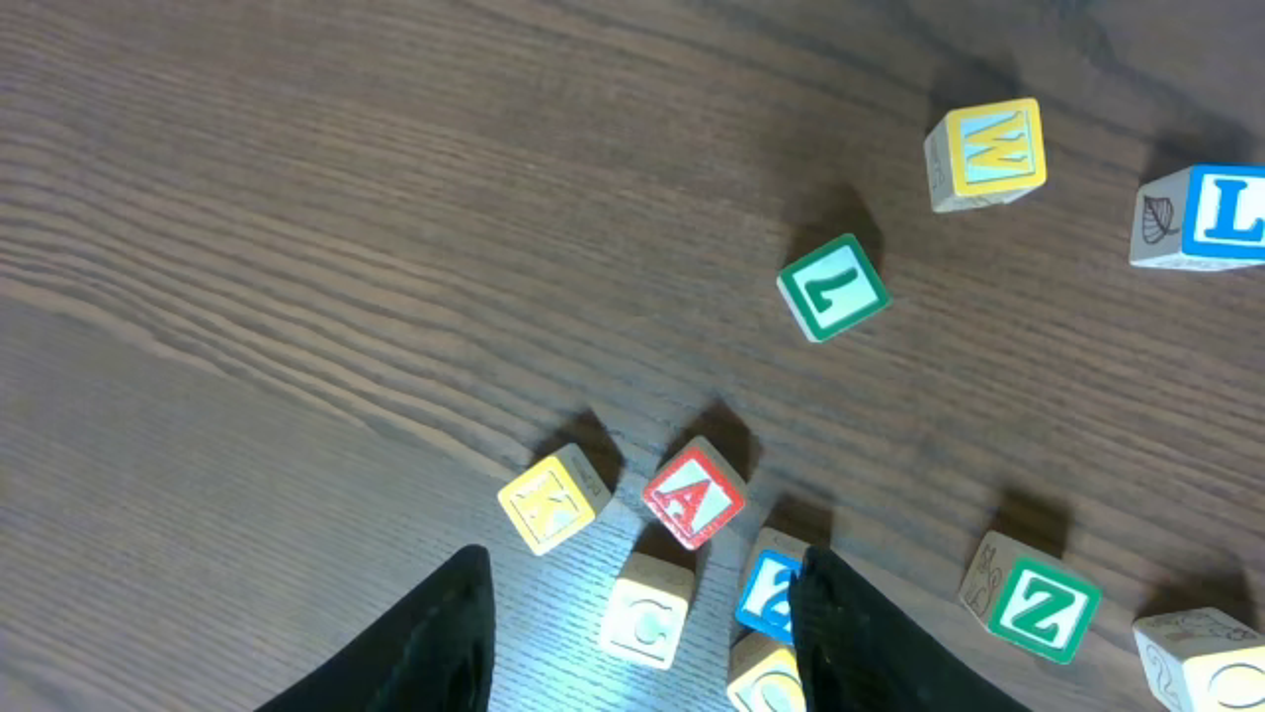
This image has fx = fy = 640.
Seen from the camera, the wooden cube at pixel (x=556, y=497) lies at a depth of 25.0 centimeters.
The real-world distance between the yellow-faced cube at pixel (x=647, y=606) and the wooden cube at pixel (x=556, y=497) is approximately 5.4 centimeters.
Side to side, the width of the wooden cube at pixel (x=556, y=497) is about 3.8 centimeters.
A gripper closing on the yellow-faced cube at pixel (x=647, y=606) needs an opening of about 2.9 centimeters.
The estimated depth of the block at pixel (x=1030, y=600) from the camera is 22.1 centimeters.
